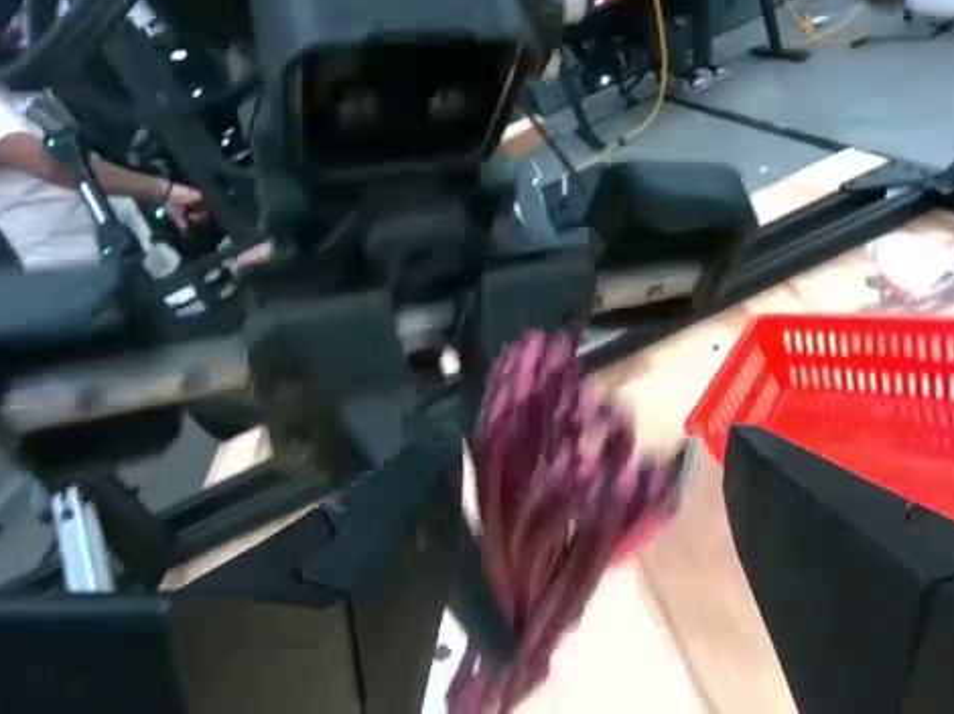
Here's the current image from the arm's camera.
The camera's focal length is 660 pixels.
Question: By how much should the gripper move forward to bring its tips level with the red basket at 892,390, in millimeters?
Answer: 259 mm.

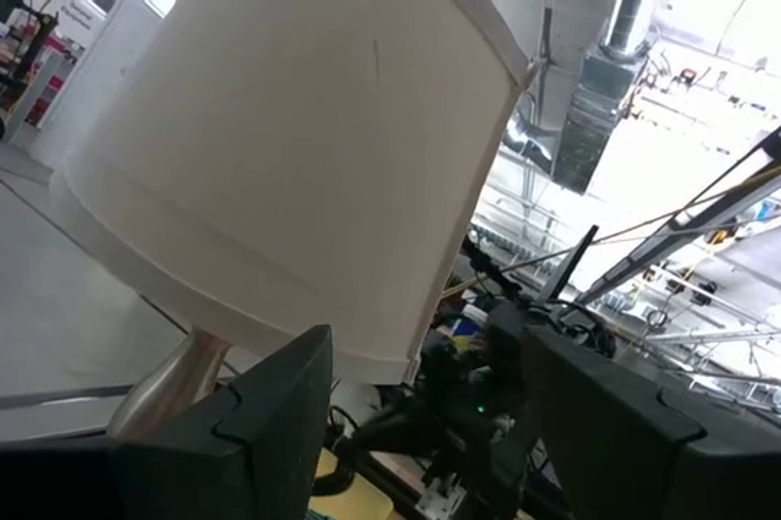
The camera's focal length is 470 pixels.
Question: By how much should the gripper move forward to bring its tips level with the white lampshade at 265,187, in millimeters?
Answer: 110 mm.

